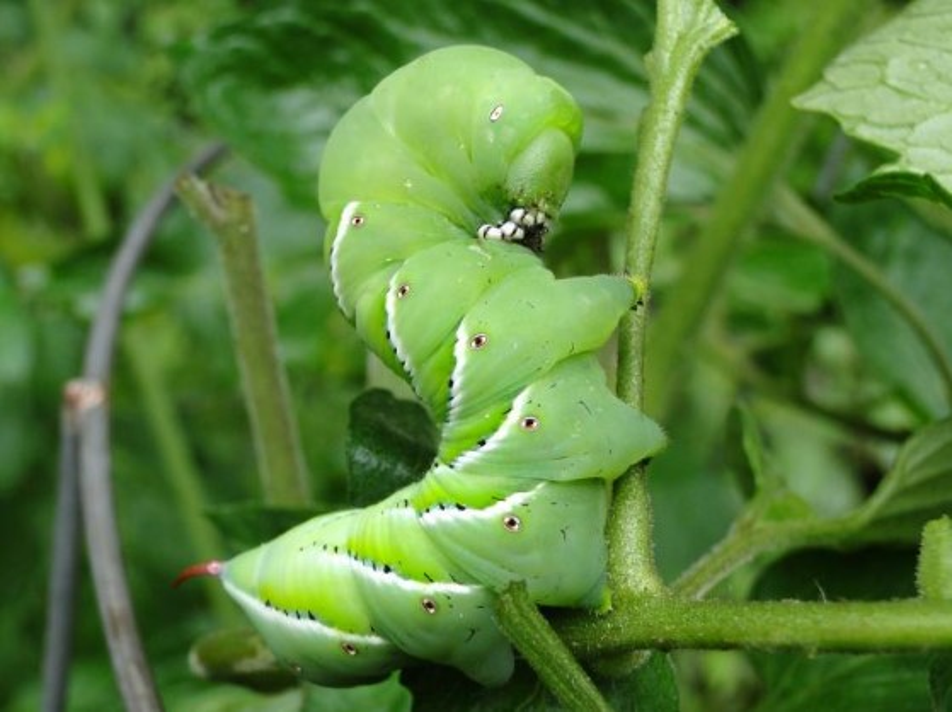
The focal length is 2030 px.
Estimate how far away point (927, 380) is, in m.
0.24
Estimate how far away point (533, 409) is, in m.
0.16
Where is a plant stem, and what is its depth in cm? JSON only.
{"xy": [254, 336], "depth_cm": 19.8}
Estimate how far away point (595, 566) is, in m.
0.15
